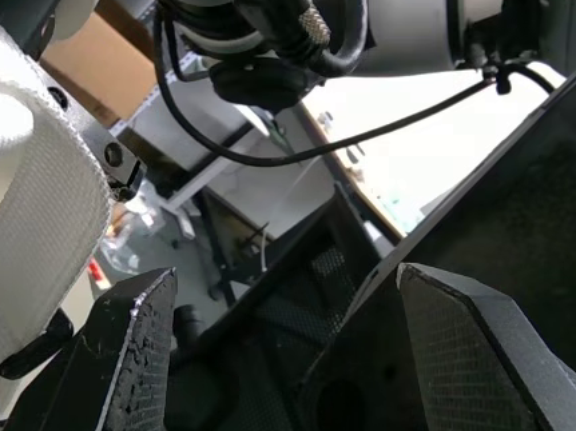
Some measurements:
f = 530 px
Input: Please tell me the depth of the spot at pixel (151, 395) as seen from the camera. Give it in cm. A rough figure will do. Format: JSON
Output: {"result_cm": 8}
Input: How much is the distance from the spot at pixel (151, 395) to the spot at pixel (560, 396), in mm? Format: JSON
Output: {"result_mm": 57}
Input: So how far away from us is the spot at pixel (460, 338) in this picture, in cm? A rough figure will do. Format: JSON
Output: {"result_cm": 8}
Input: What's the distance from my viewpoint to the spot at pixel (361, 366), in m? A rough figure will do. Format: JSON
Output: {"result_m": 0.22}
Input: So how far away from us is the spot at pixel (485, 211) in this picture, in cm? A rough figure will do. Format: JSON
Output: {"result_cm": 22}
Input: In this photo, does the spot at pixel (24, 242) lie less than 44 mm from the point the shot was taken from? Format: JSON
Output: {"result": false}
